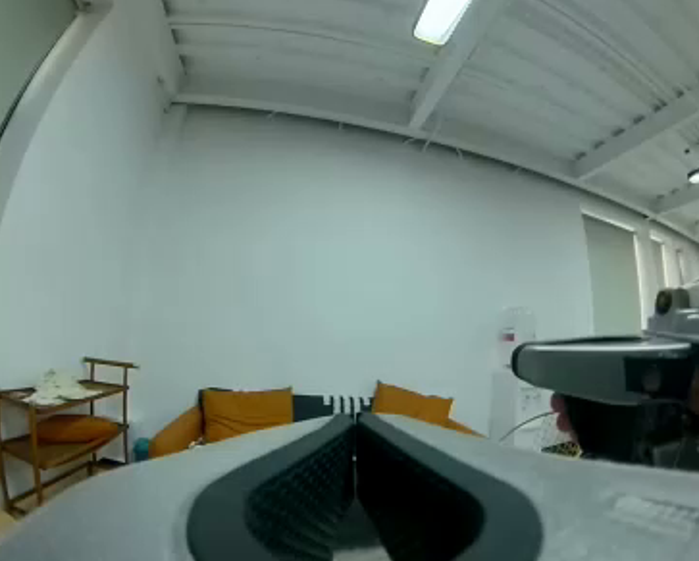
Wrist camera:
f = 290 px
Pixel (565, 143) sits 233 cm from the camera.
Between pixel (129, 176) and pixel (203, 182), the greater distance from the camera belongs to pixel (203, 182).
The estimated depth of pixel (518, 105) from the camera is 198 cm.
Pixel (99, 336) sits 149 cm from the camera.
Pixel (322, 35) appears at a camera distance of 157 cm.
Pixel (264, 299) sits 195 cm from the camera.
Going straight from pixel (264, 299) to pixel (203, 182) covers 100 cm.
